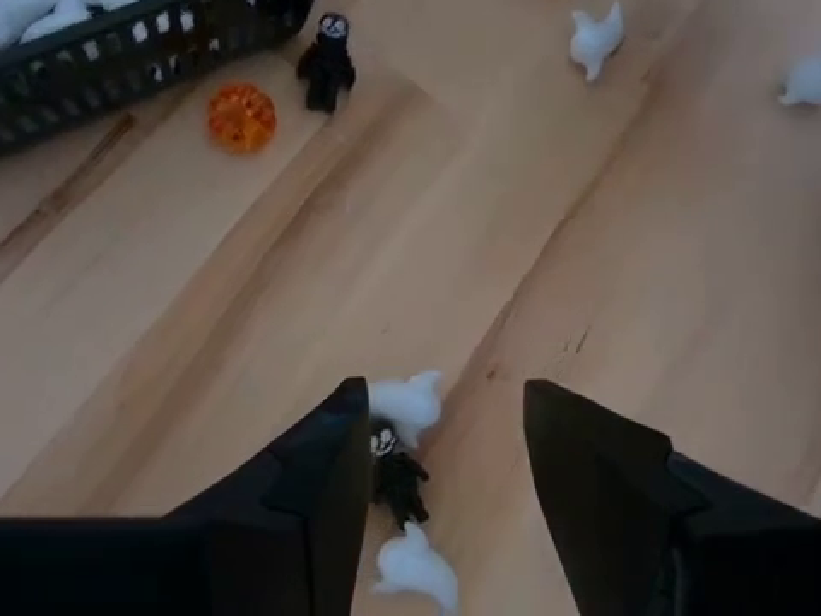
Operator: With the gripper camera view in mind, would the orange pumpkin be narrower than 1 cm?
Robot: No.
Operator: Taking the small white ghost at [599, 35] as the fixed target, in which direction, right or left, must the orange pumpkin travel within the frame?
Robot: right
